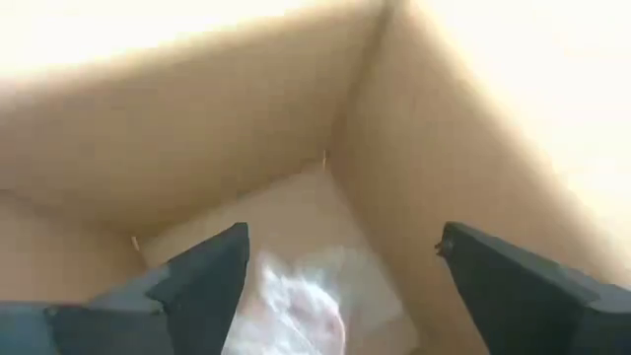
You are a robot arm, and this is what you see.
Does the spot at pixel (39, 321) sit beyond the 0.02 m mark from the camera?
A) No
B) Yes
B)
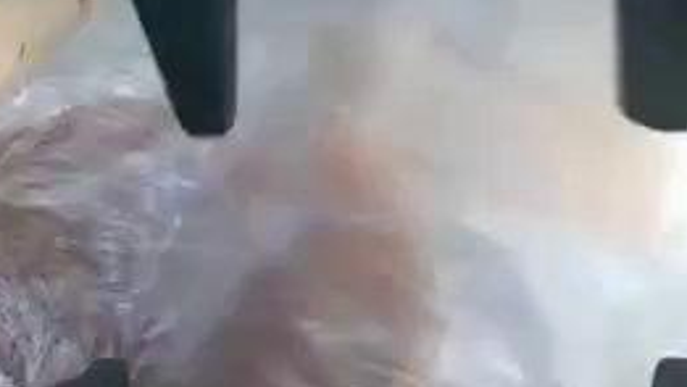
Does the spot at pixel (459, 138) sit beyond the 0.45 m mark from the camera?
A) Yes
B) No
B)
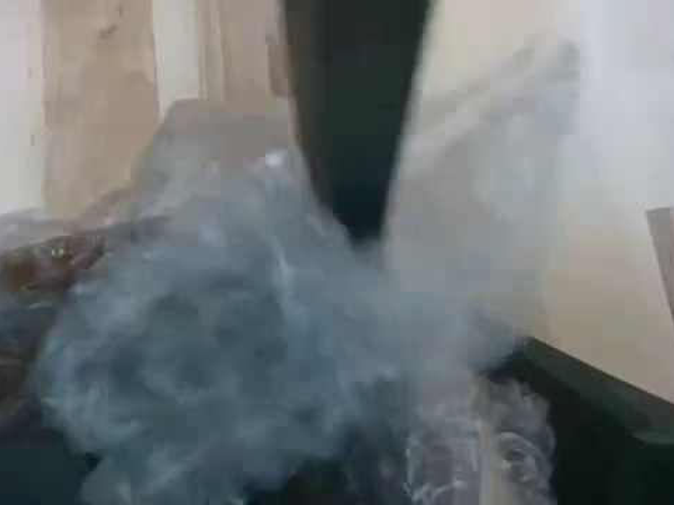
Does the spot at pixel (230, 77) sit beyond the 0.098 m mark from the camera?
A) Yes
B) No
A)
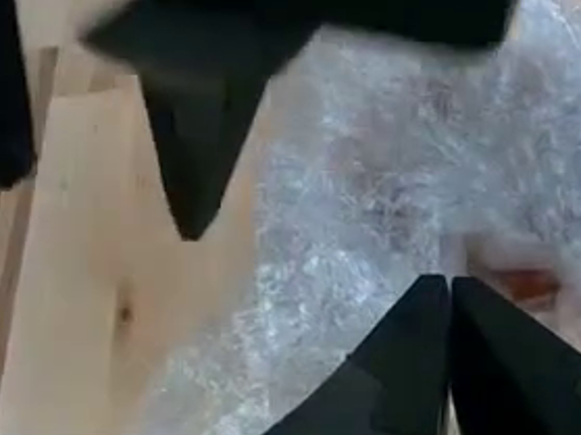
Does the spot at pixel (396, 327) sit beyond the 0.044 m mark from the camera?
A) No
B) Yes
B)
